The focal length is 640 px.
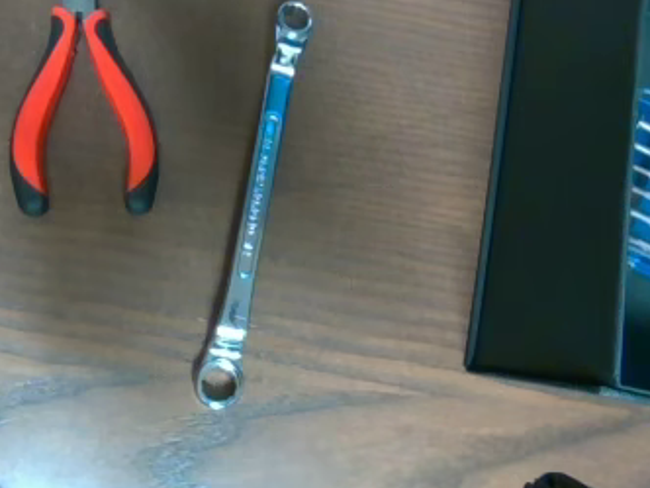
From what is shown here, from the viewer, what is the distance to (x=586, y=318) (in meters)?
0.217

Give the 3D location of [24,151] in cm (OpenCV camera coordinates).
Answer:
(-11.1, -3.5, 22.3)

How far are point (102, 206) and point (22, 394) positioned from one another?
0.257ft

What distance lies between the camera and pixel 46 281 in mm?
230

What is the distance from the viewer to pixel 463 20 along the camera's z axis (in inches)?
11.80

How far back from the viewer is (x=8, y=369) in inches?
8.72

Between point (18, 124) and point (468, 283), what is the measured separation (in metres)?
0.193

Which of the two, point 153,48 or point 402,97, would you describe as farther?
point 402,97

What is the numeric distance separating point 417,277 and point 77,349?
142 millimetres

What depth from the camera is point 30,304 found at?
22.7 centimetres

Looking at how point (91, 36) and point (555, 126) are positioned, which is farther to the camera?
point (555, 126)

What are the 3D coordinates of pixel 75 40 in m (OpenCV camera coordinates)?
(-0.098, -0.080, 0.241)

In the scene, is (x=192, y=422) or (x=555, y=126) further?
(x=555, y=126)

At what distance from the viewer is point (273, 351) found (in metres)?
0.253

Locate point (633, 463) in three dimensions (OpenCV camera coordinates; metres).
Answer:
(0.131, 0.095, 0.293)

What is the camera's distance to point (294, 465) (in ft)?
0.816

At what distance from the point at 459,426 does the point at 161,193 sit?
0.508ft

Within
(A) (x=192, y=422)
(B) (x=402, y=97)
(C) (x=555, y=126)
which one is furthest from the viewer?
(B) (x=402, y=97)

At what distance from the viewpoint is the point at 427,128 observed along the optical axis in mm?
287

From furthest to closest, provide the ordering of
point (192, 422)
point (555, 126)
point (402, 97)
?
1. point (402, 97)
2. point (555, 126)
3. point (192, 422)

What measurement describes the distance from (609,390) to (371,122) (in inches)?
5.44

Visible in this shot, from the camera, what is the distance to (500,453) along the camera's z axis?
0.275m

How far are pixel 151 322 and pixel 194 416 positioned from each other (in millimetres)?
40
